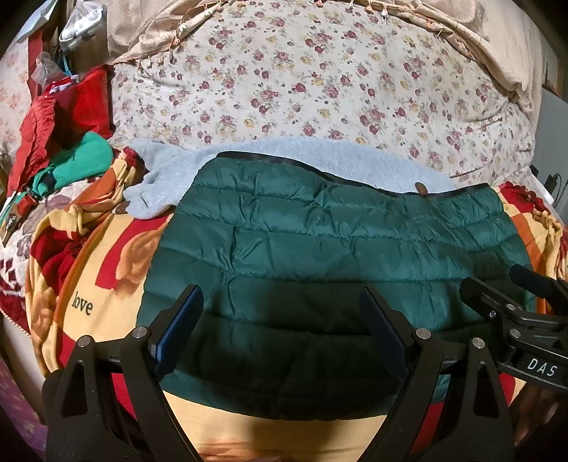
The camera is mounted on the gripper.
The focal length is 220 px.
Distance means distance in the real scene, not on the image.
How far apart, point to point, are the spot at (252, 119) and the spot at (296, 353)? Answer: Approximately 47.9 cm.
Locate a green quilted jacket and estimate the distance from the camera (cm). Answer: (337, 241), 16.9 cm
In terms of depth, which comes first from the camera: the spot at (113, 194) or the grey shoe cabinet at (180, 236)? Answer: I can't tell, because I don't see any grey shoe cabinet.
